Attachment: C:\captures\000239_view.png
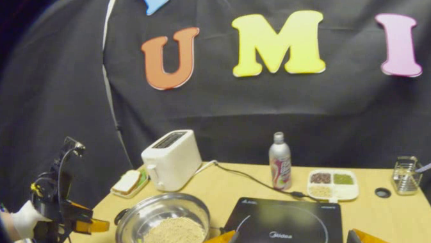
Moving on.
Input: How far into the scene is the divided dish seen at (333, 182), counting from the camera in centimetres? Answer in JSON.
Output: {"value_cm": 53.4}
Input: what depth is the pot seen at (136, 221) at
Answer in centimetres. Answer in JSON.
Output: {"value_cm": 47.8}
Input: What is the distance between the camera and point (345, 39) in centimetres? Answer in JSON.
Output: {"value_cm": 59.4}
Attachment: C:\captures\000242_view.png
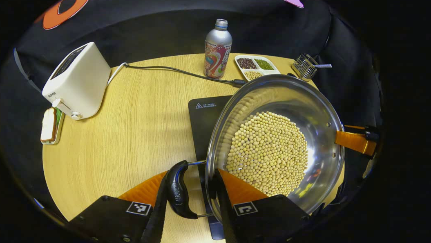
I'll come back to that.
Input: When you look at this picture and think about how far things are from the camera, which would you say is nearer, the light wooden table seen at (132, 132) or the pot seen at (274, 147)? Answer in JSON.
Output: {"value": "pot"}
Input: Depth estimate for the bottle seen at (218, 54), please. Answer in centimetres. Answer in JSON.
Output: {"value_cm": 27.1}
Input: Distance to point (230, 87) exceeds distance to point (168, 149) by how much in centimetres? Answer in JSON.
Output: {"value_cm": 9.6}
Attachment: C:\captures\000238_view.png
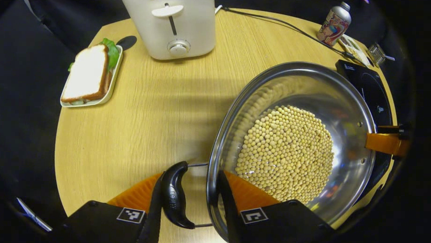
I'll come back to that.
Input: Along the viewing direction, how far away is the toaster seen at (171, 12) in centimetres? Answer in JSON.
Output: {"value_cm": 12.5}
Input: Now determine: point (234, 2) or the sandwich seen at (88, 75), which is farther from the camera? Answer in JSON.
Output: {"value": "point (234, 2)"}
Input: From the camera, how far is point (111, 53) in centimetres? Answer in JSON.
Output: {"value_cm": 20.2}
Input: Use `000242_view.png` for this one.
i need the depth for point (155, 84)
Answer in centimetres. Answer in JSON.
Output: {"value_cm": 32.3}
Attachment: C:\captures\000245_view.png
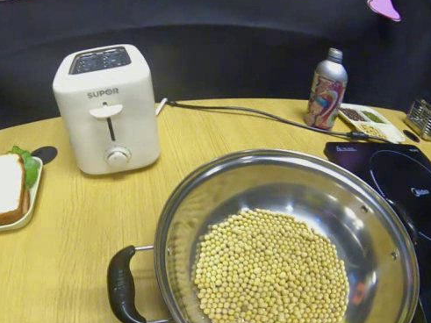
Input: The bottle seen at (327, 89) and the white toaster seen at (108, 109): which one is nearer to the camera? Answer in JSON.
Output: {"value": "white toaster"}
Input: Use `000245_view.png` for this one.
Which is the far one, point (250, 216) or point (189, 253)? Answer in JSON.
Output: {"value": "point (250, 216)"}
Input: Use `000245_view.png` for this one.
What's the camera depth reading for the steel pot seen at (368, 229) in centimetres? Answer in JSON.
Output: {"value_cm": 28.5}
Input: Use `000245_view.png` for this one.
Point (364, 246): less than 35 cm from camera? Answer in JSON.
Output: {"value": true}
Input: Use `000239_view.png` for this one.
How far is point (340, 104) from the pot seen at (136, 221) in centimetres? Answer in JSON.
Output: {"value_cm": 80.4}
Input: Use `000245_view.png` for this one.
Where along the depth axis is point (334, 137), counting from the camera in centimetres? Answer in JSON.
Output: {"value_cm": 53.7}
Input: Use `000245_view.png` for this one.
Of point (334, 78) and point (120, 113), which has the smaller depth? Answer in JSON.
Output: {"value": "point (120, 113)"}
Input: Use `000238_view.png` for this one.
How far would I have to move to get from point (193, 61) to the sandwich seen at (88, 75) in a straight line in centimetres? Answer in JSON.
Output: {"value_cm": 19.4}
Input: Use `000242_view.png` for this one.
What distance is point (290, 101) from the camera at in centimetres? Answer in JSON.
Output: {"value_cm": 20.5}
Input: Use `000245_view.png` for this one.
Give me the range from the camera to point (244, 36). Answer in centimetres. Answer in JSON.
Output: {"value_cm": 60.0}
